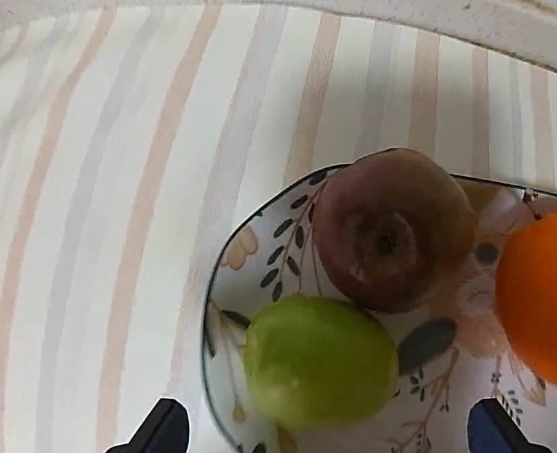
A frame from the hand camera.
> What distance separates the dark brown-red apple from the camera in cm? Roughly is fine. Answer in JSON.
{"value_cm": 14}
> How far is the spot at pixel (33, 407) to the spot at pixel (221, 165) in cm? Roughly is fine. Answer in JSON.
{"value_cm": 17}
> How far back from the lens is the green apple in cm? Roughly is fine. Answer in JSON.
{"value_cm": 13}
